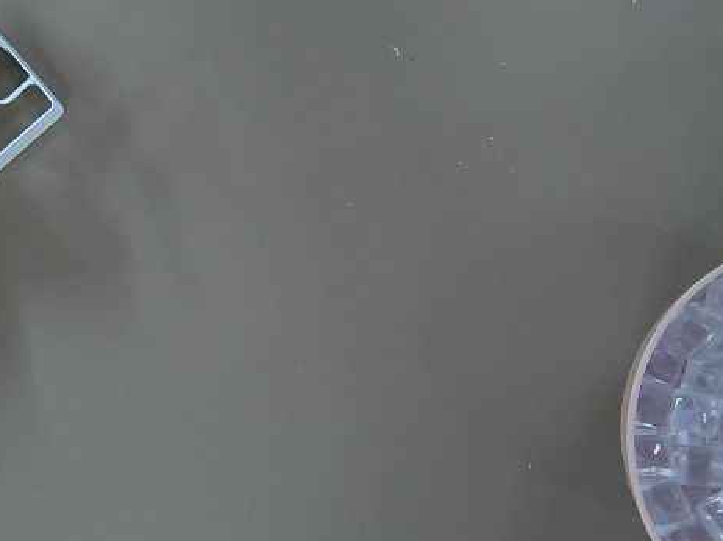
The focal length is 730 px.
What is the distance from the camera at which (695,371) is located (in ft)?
1.241

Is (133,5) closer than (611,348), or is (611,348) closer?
(611,348)

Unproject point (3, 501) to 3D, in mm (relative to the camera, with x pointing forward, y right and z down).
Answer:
(460, -227, 147)

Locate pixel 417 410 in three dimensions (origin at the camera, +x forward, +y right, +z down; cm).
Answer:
(44.9, 3.4, 8.6)

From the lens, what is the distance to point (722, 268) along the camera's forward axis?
357 mm

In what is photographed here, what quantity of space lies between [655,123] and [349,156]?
0.192 metres

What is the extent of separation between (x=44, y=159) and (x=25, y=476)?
206 millimetres

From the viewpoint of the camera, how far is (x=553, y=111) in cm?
46.0

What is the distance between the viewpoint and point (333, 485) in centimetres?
44.8

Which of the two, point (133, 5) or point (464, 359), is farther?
point (133, 5)

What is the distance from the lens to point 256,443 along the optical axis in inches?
17.84

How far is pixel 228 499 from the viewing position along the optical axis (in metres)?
0.451

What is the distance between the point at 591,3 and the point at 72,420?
42.5 centimetres

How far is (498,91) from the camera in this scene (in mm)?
463

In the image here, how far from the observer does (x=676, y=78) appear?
458mm

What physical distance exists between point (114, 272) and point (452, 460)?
0.245 meters

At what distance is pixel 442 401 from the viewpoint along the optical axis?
0.449 meters

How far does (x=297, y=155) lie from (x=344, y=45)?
3.09 inches

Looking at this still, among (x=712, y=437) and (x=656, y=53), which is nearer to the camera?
(x=712, y=437)

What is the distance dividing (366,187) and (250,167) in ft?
0.251

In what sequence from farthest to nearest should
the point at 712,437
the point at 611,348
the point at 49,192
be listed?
the point at 49,192 > the point at 611,348 > the point at 712,437

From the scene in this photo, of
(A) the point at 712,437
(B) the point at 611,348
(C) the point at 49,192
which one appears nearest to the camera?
(A) the point at 712,437

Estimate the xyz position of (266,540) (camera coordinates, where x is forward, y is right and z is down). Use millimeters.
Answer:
(448, -58, 165)
